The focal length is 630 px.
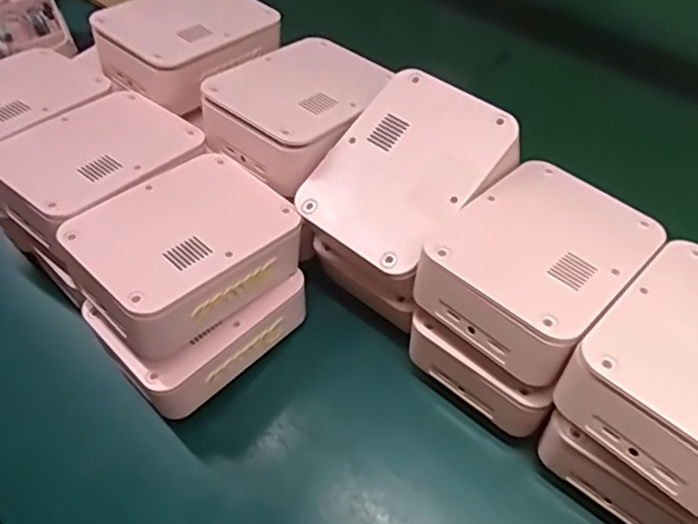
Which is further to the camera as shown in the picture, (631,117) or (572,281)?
(631,117)

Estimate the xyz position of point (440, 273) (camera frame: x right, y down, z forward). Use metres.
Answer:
(0.051, 0.006, 0.346)

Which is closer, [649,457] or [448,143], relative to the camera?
[649,457]

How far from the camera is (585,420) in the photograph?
31.6cm

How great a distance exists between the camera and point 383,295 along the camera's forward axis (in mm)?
418

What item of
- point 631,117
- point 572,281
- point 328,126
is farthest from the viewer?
point 631,117

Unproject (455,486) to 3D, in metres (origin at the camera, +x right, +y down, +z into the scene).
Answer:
(0.065, 0.138, 0.386)

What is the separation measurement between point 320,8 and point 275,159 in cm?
52.2

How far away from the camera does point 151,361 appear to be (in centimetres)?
38.7

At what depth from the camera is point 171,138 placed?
447 mm

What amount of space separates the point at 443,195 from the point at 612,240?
10.0cm

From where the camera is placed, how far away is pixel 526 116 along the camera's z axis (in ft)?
2.017

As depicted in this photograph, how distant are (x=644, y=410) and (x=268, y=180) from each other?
0.877 feet

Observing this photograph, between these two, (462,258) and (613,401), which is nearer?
(613,401)

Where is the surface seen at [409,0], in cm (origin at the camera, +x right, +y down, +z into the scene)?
(8.9, -38.4, 92.4)

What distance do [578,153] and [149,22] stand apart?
40.5 cm

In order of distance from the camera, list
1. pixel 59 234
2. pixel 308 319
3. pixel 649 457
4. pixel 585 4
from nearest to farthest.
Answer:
1. pixel 649 457
2. pixel 59 234
3. pixel 308 319
4. pixel 585 4

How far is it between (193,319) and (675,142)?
48.8cm

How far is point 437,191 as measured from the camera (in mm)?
384

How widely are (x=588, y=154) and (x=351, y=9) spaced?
1.430 ft

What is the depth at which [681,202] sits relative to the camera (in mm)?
593

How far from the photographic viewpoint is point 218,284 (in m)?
0.371

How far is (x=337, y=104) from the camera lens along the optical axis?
0.431 m
